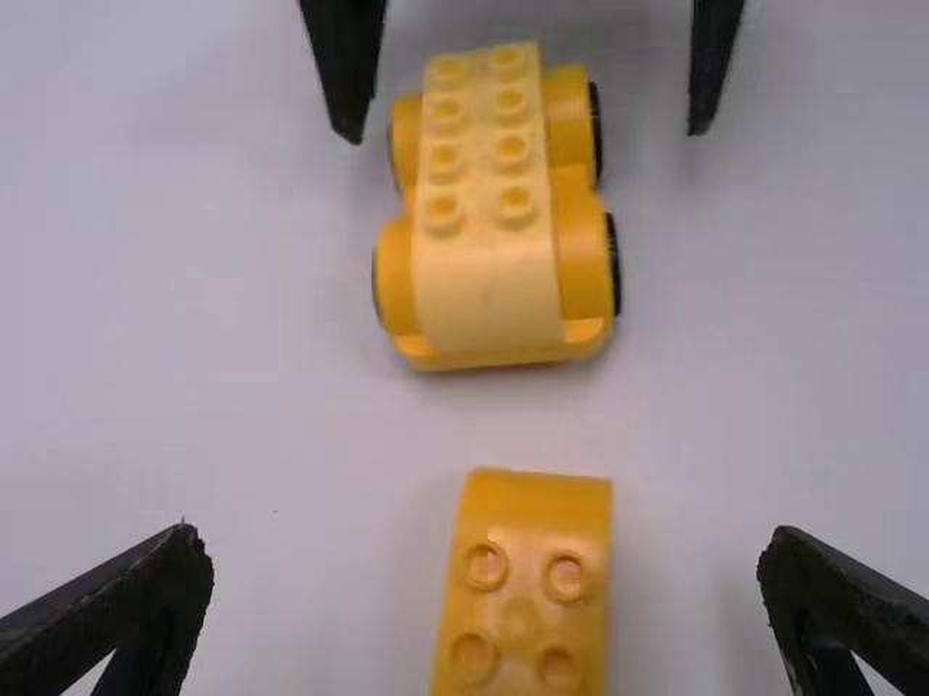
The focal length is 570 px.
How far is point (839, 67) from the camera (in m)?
0.177
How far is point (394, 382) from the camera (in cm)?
15.9
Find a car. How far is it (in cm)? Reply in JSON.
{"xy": [486, 234], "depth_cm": 12.4}
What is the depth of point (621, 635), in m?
0.121
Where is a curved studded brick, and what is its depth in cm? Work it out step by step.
Position in the image: (521, 601)
Edge pixels: (445, 581), (606, 587)
Apparent size = √((606 − 445)² + (587 − 581)²) = 161 px
Physical size ≈ 3.1 cm
Distance = focal length × physical size / apparent size = 570 × 3.1 / 161 = 11.0 cm
